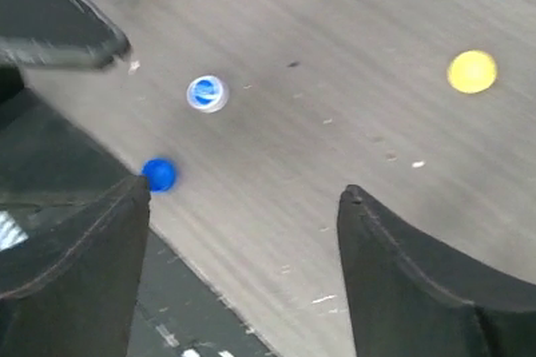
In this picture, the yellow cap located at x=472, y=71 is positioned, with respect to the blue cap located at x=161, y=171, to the right.
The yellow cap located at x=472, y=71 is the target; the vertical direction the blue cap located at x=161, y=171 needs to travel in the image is up.
